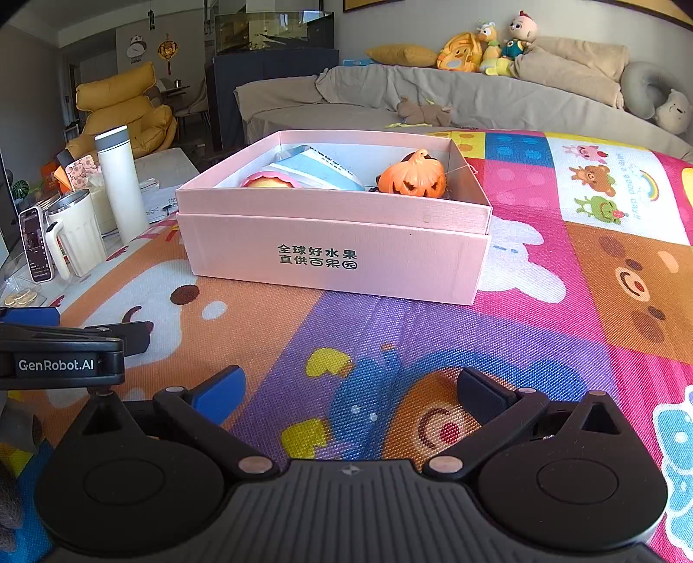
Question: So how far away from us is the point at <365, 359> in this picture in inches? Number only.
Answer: 6.5

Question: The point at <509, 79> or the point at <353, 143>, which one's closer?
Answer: point at <353, 143>

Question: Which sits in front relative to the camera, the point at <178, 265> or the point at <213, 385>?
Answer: point at <213, 385>

